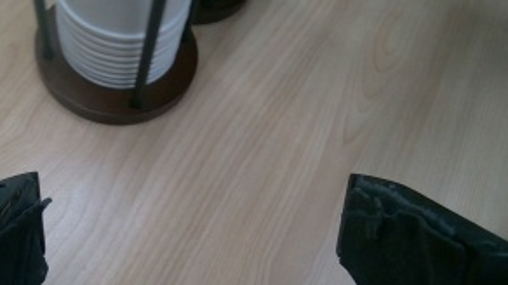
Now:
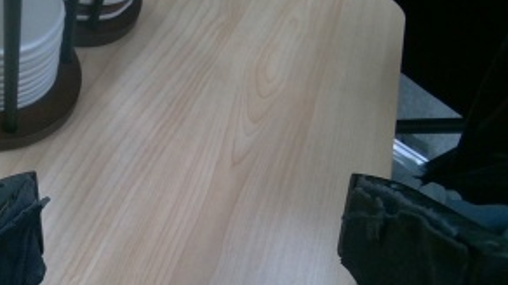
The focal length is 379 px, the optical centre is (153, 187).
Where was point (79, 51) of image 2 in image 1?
[195, 29]
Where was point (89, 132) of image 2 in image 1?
[203, 108]
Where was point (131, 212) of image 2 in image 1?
[242, 185]
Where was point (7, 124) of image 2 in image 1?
[135, 100]
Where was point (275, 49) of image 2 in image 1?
[398, 18]
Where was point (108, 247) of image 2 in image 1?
[221, 216]
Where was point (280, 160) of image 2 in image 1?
[397, 139]
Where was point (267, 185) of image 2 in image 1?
[380, 164]
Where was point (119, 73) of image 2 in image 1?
[231, 50]
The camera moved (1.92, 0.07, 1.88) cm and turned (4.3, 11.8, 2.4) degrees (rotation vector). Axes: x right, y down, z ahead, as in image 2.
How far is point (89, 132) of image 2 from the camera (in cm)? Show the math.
In image 1: (203, 108)
Lens distortion: small
Without the rotation = (203, 108) rotated by (-4.3, -11.8, -2.4) degrees = (122, 137)
Shift in x = 122 − 89 = 33 px
Pixels from centre = 122 − 153 = -31 px
Depth = (focal length × move right − pixels from centre × move ahead) ÷ shift = (379 × 1.92 − (-31) × 1.88) ÷ 33 = (727.68 − (-58.28)) ÷ 33 = 785.96 ÷ 33 = 23.8 cm
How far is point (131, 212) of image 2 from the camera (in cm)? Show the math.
In image 1: (242, 185)
Lens distortion: small
Without the rotation = (242, 185) rotated by (-4.3, -11.8, -2.4) degrees = (163, 211)
Shift in x = 163 − 131 = 32 px
Pixels from centre = 163 − 153 = 10 px
Depth = (focal length × move right − pixels from centre × move ahead) ÷ shift = (379 × 1.92 − 10 × 1.88) ÷ 32 = (727.68 − 18.8) ÷ 32 = 708.88 ÷ 32 = 22.2 cm
